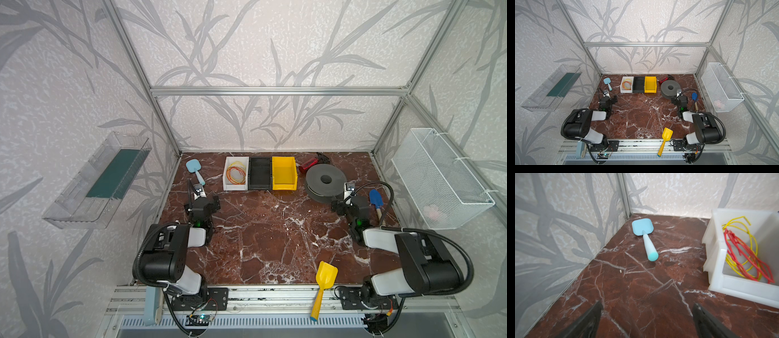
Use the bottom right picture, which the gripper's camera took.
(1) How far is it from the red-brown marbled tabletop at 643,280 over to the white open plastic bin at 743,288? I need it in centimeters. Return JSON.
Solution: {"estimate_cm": 16.8}
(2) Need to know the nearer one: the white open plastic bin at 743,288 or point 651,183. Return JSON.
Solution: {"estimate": "white open plastic bin at 743,288"}
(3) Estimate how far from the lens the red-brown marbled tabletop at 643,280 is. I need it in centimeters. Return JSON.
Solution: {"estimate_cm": 20.8}
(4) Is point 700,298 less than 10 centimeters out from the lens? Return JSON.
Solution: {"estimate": false}
